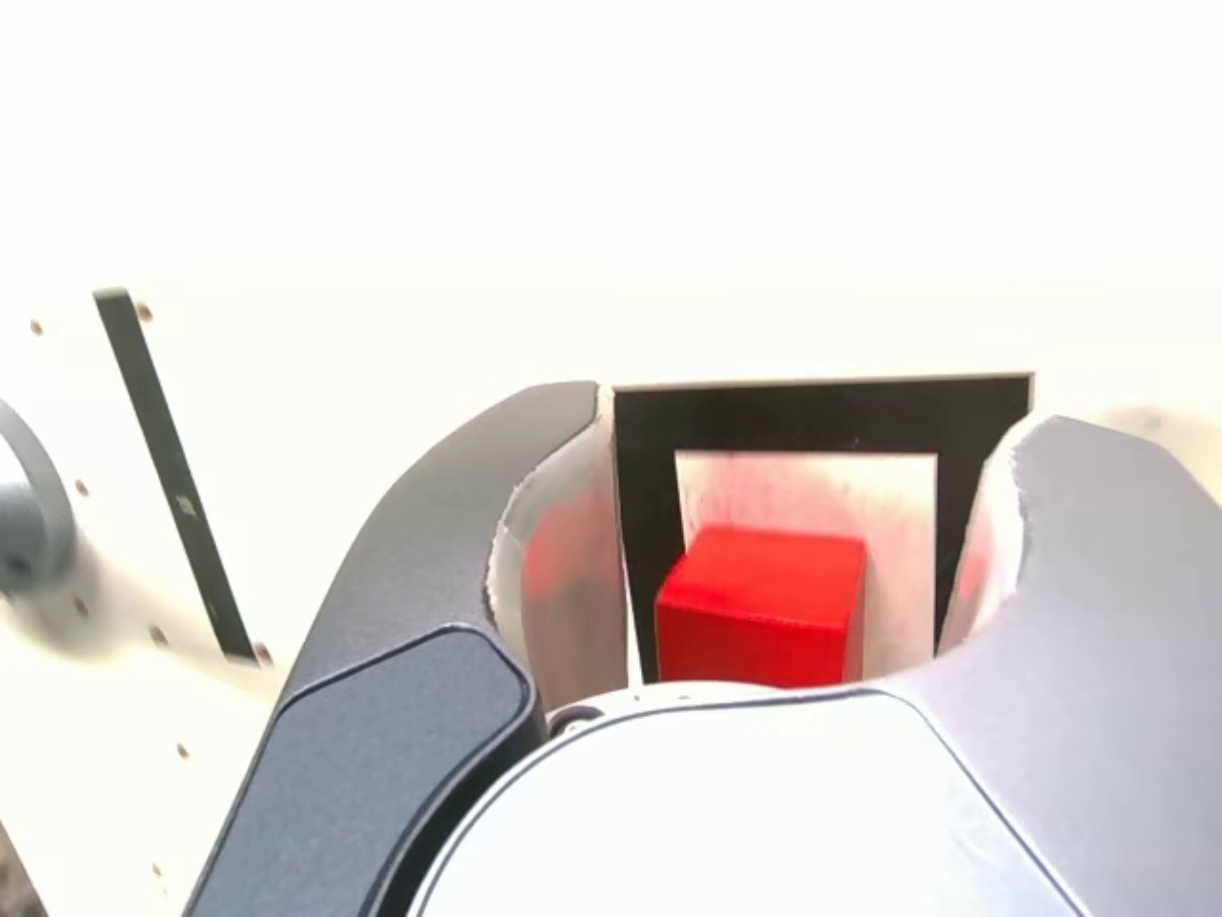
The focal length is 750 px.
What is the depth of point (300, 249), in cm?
21.5
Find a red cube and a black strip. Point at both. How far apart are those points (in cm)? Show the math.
Red cube: at (757, 606), depth ≈ 15.6 cm
Black strip: at (117, 306), depth ≈ 25.6 cm
Offset across the image ≈ 21.7 cm
Depth offset = 25.6 − 15.6 = 10.0 cm
Distance = √(offset across the image² + depth offset²) = √(21.7² + 10.0²) = 23.9 cm
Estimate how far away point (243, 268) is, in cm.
22.7
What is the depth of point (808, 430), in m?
0.17
